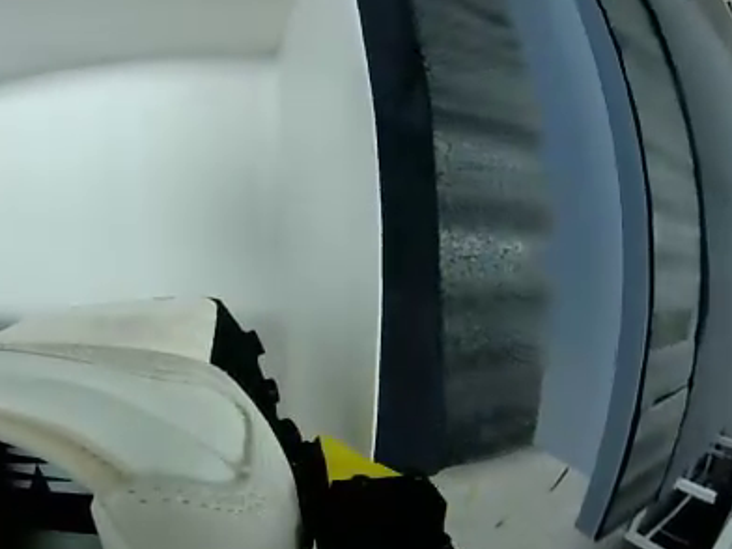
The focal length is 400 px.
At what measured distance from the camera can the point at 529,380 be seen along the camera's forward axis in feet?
1.099

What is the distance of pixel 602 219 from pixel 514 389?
28.7cm

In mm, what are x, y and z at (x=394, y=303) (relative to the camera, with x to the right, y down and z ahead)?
(21, 20, 279)

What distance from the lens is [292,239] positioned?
0.748ft

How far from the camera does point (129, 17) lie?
161 mm

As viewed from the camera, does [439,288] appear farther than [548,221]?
No

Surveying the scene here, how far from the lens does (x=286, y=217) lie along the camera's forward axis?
233 millimetres

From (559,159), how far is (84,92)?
1.339ft

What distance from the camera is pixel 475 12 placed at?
316mm

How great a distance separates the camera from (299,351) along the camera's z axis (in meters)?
0.236

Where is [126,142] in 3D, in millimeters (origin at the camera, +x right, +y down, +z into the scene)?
(-149, -88, 209)

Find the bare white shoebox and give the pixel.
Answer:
(318,165)

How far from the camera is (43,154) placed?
186mm

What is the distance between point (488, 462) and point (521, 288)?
0.524 feet

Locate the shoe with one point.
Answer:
[62,428]

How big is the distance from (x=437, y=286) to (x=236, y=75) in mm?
208

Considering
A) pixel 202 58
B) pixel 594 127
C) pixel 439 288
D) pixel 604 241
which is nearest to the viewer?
pixel 202 58

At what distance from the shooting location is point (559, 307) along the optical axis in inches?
13.65

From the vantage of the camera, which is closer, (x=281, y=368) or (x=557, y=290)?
(x=281, y=368)
